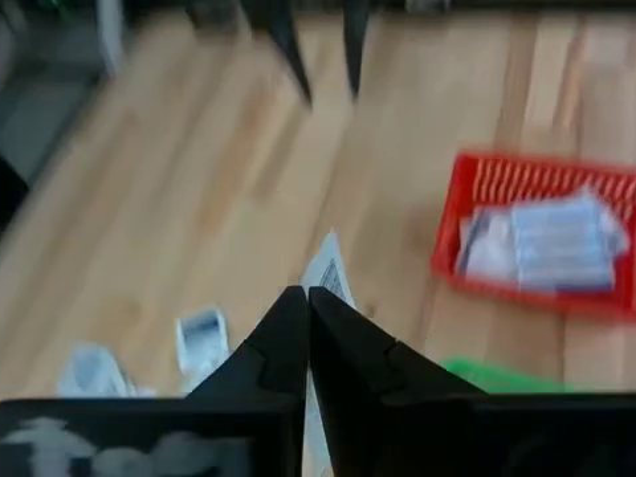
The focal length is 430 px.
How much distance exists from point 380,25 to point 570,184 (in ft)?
0.98

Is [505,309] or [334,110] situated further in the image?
[334,110]

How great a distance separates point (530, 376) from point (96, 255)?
0.42 meters

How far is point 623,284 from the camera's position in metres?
0.35

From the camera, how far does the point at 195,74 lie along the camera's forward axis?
549 millimetres

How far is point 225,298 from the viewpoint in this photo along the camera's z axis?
40.4 cm

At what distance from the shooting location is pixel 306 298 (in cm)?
9.9

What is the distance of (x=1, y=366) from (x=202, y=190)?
275 millimetres

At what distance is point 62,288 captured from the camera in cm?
43.9

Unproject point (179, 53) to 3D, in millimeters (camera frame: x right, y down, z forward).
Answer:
(-189, -253, 574)

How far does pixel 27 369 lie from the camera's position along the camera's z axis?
1.326 feet

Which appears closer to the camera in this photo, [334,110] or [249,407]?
[249,407]

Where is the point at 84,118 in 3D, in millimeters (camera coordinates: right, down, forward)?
(-314, -161, 551)

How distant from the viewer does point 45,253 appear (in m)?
0.46

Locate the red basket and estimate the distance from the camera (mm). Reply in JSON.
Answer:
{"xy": [555, 239], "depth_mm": 346}

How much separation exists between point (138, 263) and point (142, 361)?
10.4 centimetres

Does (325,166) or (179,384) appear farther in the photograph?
(325,166)

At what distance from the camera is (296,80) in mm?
294
